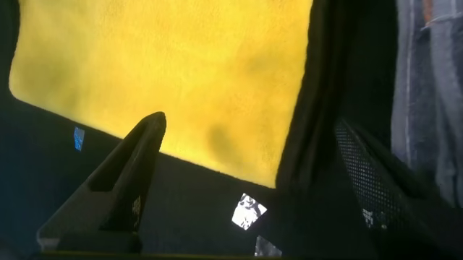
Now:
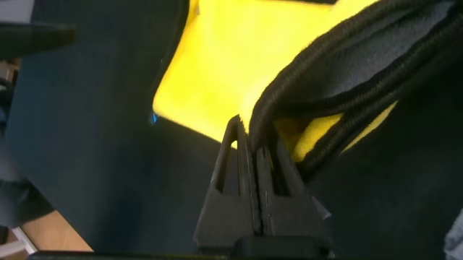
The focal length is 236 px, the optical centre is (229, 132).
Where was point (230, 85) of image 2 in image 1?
[131, 91]
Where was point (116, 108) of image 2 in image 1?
[43, 142]
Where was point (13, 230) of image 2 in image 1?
out of view
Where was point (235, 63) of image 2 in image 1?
[128, 65]
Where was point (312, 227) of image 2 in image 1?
on the gripper
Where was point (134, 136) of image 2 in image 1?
[67, 168]
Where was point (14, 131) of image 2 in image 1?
out of view
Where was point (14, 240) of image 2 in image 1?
out of view
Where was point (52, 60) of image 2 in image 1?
out of view
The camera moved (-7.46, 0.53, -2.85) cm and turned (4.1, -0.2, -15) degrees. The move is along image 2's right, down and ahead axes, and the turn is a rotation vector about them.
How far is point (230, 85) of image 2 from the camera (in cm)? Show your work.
Same point in image 1: (131, 91)
Lens distortion: small
Corrected for the turn = (131, 91) rotated by (-4.1, 0.2, 15) degrees = (145, 85)
Shift in x = 145 − 230 = -85 px
Pixels from centre = 145 − 229 = -84 px
Depth = (focal length × move right − pixels from centre × move ahead) ÷ shift = (236 × (-7.46) − (-84) × (-2.85)) ÷ (-85) = (-1760.56 − 239.4) ÷ (-85) = -1999.96 ÷ (-85) = 23.5 cm
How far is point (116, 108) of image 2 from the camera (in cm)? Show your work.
Same point in image 1: (43, 142)
Lens distortion: small
Corrected for the turn = (43, 142) rotated by (-4.1, 0.2, 15) degrees = (46, 110)
Shift in x = 46 − 116 = -70 px
Pixels from centre = 46 − 229 = -183 px
Depth = (focal length × move right − pixels from centre × move ahead) ÷ shift = (236 × (-7.46) − (-183) × (-2.85)) ÷ (-70) = (-1760.56 − 521.55) ÷ (-70) = -2282.11 ÷ (-70) = 32.6 cm
